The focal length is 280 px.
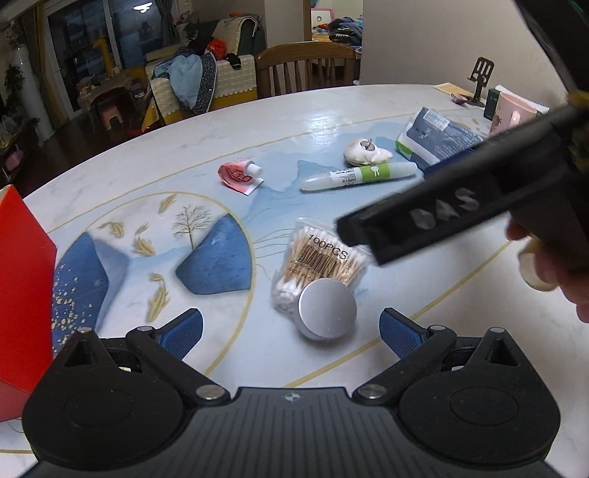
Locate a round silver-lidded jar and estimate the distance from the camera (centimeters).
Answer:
(326, 308), 15.7 centimeters

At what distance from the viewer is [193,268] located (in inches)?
9.09

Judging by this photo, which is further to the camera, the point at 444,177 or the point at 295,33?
the point at 295,33

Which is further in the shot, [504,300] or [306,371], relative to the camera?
[504,300]

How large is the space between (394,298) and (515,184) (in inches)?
6.01

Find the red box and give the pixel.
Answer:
(22, 294)

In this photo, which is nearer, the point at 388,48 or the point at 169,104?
the point at 388,48

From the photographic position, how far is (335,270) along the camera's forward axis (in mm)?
200

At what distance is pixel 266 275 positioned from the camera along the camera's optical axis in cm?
22.4

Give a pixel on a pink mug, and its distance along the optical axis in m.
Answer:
(511, 114), 0.317 m

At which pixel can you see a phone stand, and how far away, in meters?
[480,81], 0.483 meters

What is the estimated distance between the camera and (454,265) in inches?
8.67

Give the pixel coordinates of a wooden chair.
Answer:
(305, 70)

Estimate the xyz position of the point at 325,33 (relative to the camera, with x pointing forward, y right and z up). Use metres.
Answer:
(3.214, 0.498, 3.183)

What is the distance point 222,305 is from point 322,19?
5.183 meters

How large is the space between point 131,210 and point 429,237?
1.037 feet

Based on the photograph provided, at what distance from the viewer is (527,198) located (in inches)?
2.44

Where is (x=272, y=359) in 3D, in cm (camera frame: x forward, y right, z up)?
(17.9, -1.3, -7.8)

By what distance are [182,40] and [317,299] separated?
365.9 cm

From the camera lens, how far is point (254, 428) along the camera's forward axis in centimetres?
4.8

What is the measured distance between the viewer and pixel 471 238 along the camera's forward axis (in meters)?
0.240

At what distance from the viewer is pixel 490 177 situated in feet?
0.225
